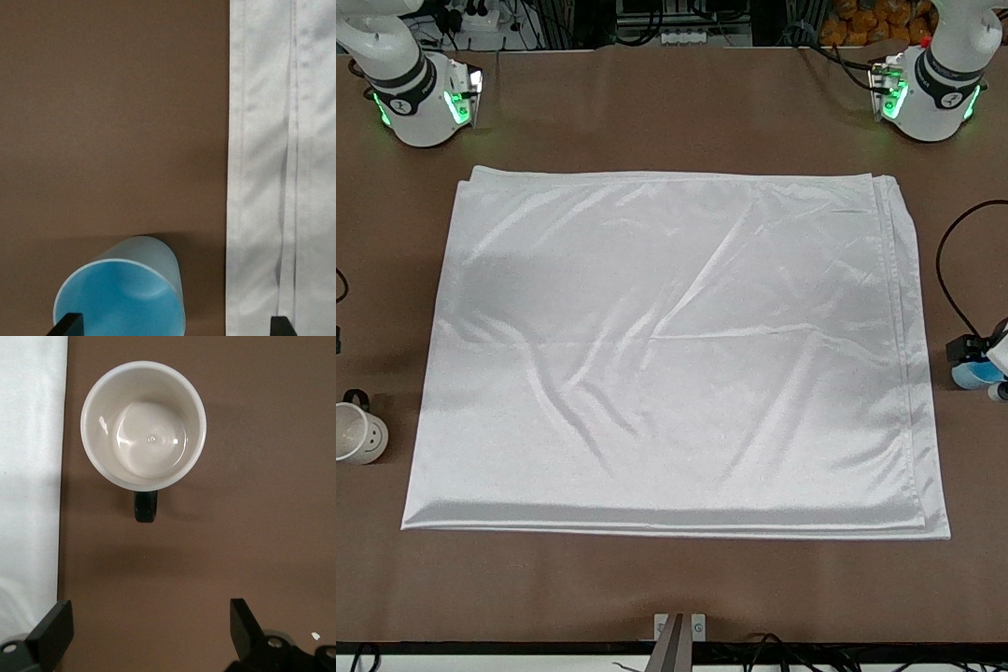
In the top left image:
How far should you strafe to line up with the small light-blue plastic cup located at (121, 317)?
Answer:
About 1.9 inches left, I think.
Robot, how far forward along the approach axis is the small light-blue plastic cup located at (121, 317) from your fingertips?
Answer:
3.3 inches ahead.
